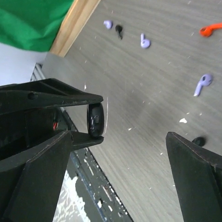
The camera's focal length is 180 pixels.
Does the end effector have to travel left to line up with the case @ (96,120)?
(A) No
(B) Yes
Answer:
B
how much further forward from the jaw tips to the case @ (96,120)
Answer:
2 inches.
